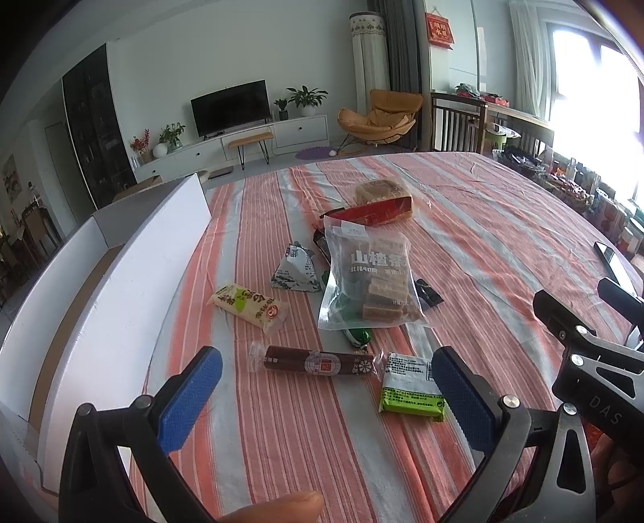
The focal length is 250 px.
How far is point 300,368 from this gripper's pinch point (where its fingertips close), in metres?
0.079

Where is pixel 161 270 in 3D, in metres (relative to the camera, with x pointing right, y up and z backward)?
(-0.208, 0.007, -0.264)

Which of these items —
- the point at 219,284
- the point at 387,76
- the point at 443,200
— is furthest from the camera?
the point at 387,76

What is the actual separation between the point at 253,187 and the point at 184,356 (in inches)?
17.05

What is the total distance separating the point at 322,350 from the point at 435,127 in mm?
2632

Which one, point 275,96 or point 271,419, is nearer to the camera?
point 271,419

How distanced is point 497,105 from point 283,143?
7.385 ft

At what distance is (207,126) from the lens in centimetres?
222.3

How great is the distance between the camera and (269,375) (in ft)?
0.670

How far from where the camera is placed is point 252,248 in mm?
349

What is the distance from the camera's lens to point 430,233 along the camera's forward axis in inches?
13.42

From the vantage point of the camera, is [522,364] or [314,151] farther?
[314,151]

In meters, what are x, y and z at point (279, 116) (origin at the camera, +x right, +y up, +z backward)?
(-0.526, 1.832, -2.372)

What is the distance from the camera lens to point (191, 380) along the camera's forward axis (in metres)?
0.075

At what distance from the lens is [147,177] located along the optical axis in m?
2.235

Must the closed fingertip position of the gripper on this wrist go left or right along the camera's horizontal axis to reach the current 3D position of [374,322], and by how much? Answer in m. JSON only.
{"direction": "right", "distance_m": 0.041}

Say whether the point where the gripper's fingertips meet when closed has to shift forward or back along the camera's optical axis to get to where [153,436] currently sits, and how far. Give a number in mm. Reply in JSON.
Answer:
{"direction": "back", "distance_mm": 86}

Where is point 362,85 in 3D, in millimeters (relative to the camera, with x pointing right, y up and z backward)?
(416, 2150, -2161)

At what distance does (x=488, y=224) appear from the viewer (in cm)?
35.0

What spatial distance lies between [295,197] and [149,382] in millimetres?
398

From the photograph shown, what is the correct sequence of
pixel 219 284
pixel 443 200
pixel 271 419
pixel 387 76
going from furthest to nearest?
pixel 387 76 > pixel 443 200 > pixel 219 284 > pixel 271 419

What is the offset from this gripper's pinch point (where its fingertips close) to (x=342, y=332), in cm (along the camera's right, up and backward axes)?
(1.6, -1.9, -10.2)

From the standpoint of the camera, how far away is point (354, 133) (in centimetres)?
183.7

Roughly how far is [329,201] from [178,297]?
0.299 m

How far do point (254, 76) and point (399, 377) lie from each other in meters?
3.071

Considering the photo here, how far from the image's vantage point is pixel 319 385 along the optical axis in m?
0.195

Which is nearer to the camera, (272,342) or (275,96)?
(272,342)
